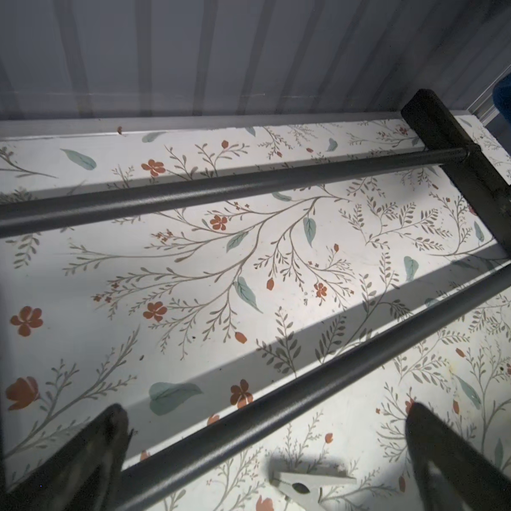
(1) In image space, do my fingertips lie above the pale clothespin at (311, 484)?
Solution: Yes.
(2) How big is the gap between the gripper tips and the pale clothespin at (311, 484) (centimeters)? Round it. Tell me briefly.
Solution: Close to 12 centimetres.
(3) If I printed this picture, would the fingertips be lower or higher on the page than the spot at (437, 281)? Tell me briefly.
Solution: In the picture, the fingertips appear lower than the spot at (437, 281).
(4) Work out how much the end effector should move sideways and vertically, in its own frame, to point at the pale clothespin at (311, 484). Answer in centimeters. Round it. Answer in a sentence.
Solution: The sideways and vertical offset from the gripper's axis to the pale clothespin at (311, 484) is 3 centimetres to the right and 11 centimetres down.
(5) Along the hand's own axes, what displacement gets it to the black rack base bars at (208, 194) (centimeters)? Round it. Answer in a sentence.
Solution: It's 4 centimetres to the left, 3 centimetres up and 16 centimetres forward.
